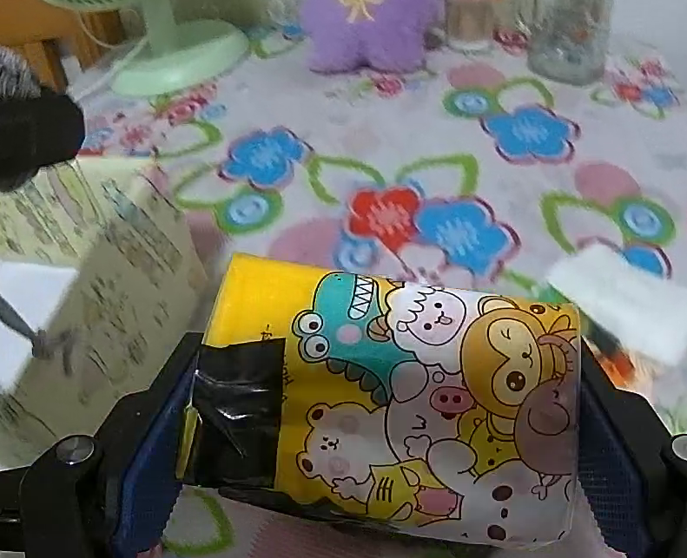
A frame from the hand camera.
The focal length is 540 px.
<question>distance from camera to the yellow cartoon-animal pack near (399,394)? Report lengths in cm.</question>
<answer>about 9.4 cm</answer>
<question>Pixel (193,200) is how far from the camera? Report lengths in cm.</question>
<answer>about 39.3 cm</answer>
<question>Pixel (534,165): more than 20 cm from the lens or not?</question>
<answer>yes</answer>
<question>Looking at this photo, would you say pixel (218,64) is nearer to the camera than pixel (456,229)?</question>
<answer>no</answer>
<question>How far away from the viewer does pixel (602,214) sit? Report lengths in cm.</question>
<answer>about 34.0 cm</answer>
